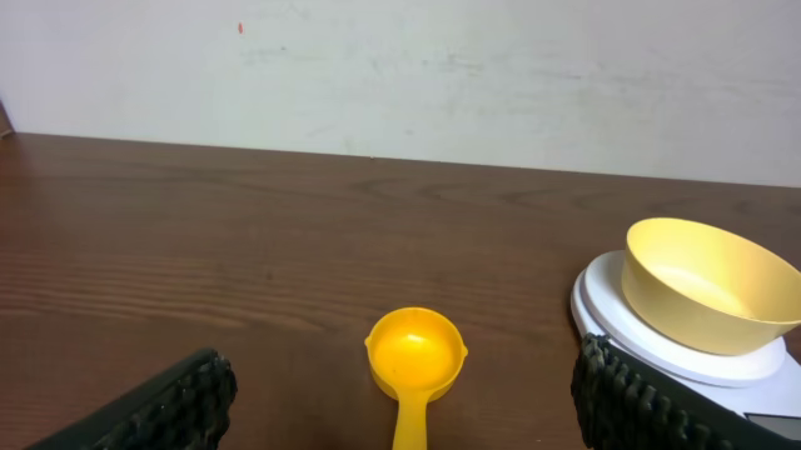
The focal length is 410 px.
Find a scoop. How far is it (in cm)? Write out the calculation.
Location: (417, 353)
Opposite edges: (380, 387), (463, 365)
Apparent size = sqrt((463 - 380)**2 + (387 - 365)**2) = 86 px
True size ~ 5.5 cm
Depth = focal length * true size / apparent size = 410 * 5.5 / 86 = 26.2 cm
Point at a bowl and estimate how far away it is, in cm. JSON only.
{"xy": [707, 291], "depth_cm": 32.4}
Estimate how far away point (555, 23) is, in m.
0.516
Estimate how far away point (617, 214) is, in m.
0.514
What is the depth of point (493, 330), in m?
0.326
